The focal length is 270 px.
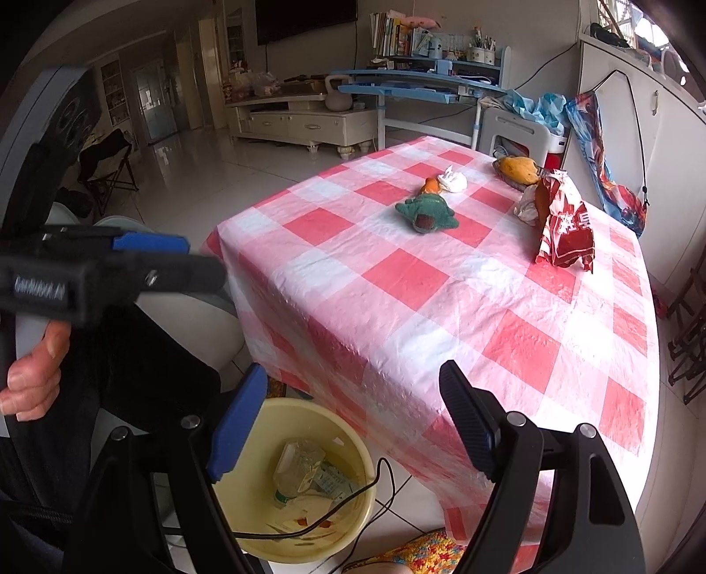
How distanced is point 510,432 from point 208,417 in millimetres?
96

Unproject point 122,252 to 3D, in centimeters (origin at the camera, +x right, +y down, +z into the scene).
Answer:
(-8.4, -1.6, 7.1)

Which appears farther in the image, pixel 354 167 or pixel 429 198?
pixel 354 167

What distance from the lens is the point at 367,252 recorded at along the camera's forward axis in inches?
9.53

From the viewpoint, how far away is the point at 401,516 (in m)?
0.387

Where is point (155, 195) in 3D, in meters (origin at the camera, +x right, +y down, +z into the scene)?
(-1.494, -0.760, 1.538)

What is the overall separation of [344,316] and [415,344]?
0.054m

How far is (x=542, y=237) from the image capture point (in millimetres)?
227

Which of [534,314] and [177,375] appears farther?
[177,375]

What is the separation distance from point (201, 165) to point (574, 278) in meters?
2.446

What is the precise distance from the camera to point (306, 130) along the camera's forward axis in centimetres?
154.2

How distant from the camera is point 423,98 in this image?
0.821 m

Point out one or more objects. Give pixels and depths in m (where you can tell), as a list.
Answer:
- crumpled white tissue [453,181]: 0.327 m
- thin black cable [335,508]
- green plush toy [427,213]: 0.249 m
- torn red snack bag [565,225]: 0.234 m

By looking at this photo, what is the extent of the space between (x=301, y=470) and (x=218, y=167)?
2.078m

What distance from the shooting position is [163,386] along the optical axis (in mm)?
270

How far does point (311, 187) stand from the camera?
334 mm

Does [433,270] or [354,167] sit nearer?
[433,270]

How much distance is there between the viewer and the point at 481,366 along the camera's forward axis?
0.161 m
